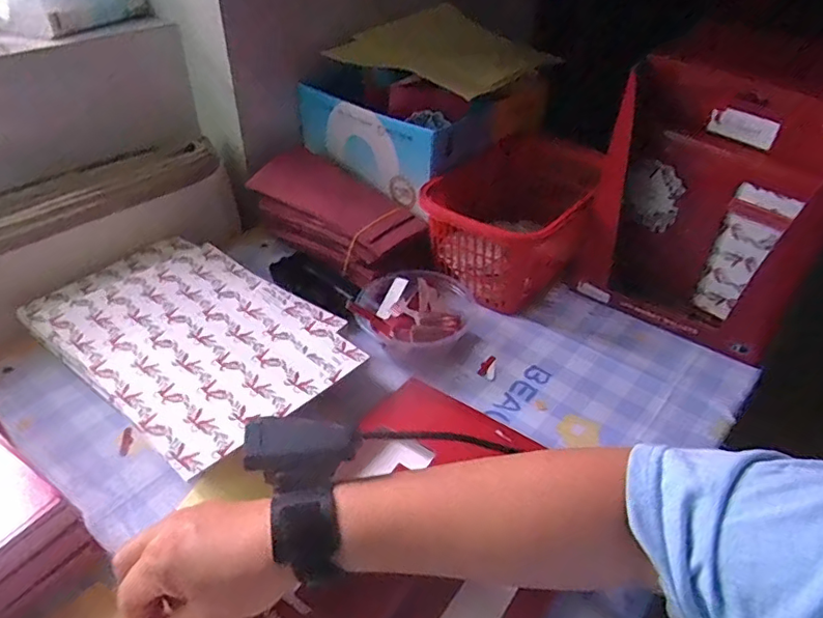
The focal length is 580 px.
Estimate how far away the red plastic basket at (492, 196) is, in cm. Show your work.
Edge pixels: (418, 200), (593, 200)
True size: about 20.4 cm
Size in the image = 593 - 418 = 175 px
Distance from the camera = focal length * true size / size in the image = 580 * 20.4 / 175 = 67.6 cm
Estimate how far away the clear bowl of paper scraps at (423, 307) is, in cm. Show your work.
Edge pixels: (348, 309), (471, 310)
True size: about 12.2 cm
Size in the image = sqrt((471 - 348)^2 + (310 - 309)^2) = 123 px
Distance from the camera = focal length * true size / size in the image = 580 * 12.2 / 123 = 57.5 cm
